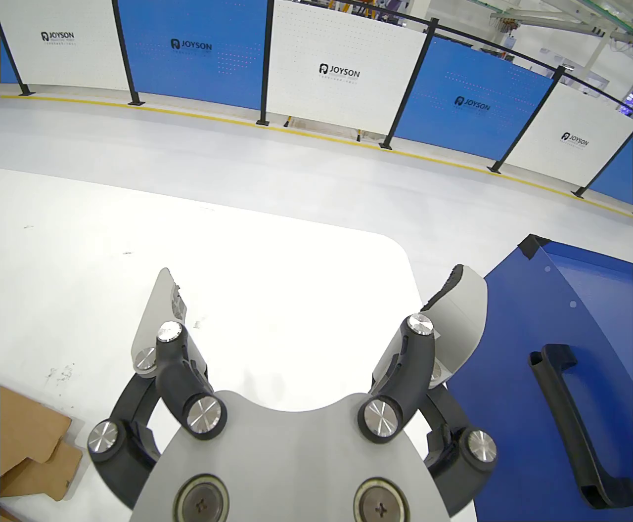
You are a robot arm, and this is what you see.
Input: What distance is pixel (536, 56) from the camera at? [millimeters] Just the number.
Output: 3079
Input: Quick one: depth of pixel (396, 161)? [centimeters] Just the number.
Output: 246.8
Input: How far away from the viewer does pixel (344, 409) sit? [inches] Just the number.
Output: 2.4
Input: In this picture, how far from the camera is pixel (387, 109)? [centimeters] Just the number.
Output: 252.5
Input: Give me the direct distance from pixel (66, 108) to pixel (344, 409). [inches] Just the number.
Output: 134.3
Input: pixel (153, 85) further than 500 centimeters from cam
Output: No.
